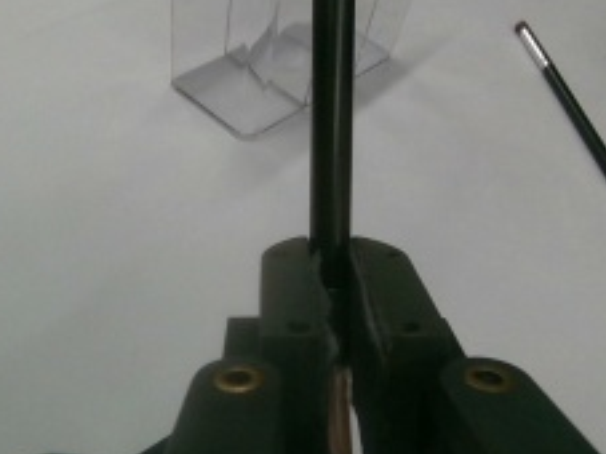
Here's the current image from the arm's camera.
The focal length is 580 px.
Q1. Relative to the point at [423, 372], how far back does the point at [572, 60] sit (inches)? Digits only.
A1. 12.3

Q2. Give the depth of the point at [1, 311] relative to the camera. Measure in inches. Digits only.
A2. 7.8

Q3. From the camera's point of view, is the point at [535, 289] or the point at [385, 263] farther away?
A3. point at [535, 289]

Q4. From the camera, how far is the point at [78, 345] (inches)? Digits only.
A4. 7.7

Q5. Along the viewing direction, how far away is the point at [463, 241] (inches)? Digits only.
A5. 10.4

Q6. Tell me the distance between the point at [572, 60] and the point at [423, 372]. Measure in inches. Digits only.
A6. 14.7

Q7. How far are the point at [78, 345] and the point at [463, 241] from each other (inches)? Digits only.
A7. 6.6

